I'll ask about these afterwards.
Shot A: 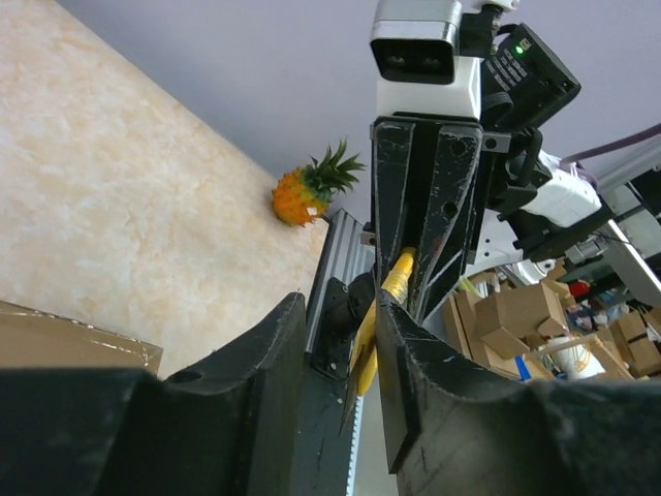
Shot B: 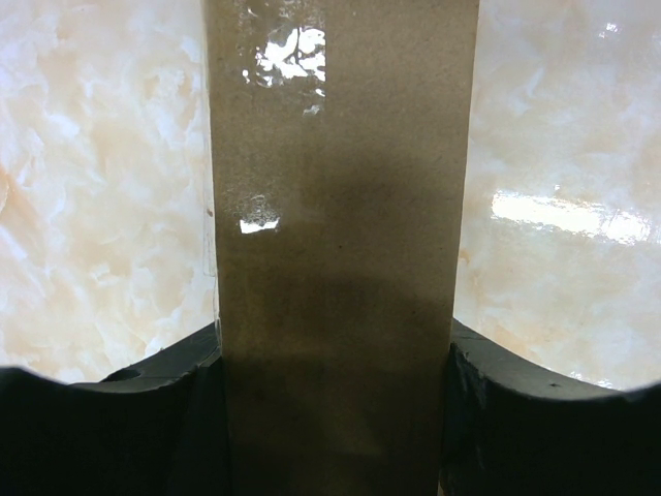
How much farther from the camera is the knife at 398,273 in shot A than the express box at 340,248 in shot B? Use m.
0.128m
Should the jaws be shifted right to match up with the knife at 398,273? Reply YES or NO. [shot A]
YES
